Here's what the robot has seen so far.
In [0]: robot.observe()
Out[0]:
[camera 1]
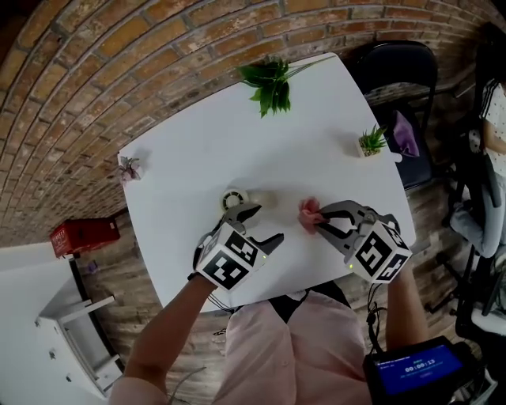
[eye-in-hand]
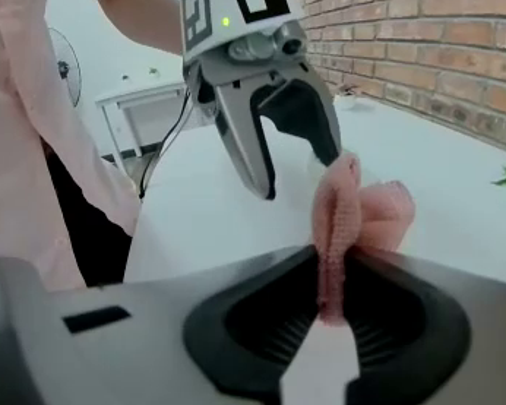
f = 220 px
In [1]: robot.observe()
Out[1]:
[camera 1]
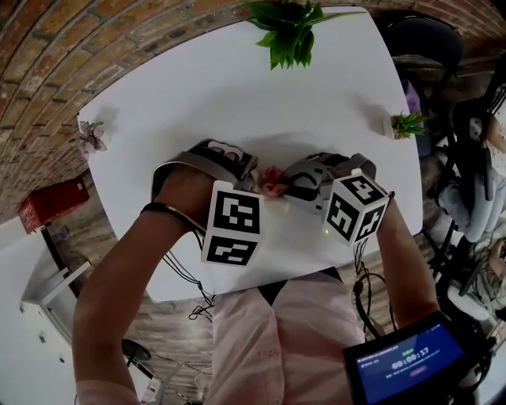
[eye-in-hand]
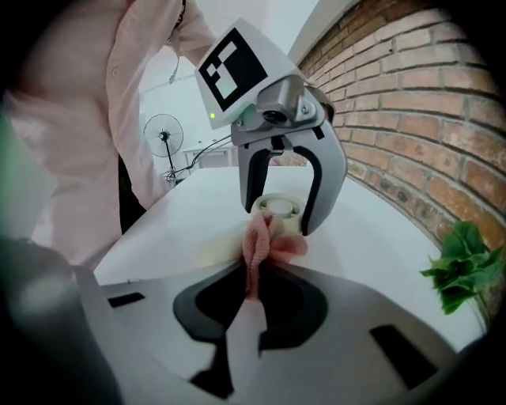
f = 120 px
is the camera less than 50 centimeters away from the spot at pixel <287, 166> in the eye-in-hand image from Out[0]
Yep

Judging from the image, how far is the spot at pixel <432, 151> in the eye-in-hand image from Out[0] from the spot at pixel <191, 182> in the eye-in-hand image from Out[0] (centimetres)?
The distance separating the spot at pixel <432, 151> in the eye-in-hand image from Out[0] and the spot at pixel <191, 182> in the eye-in-hand image from Out[0] is roughly 41 centimeters.

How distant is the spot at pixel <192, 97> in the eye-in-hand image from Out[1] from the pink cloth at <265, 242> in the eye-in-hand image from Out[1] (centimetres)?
Between the pink cloth at <265, 242> in the eye-in-hand image from Out[1] and the spot at pixel <192, 97> in the eye-in-hand image from Out[1], the distance is 255 centimeters.

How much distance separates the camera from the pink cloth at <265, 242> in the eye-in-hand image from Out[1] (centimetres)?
The pink cloth at <265, 242> in the eye-in-hand image from Out[1] sits 10 centimeters from the camera.

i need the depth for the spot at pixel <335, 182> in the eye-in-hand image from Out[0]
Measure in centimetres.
Judging by eye, the spot at pixel <335, 182> in the eye-in-hand image from Out[0] is 11 centimeters from the camera.

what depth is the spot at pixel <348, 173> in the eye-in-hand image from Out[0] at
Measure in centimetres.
The photo places the spot at pixel <348, 173> in the eye-in-hand image from Out[0] at a depth of 11 centimeters.

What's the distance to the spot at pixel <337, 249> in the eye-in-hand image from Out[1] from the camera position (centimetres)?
The spot at pixel <337, 249> in the eye-in-hand image from Out[1] has a depth from the camera of 13 centimeters.

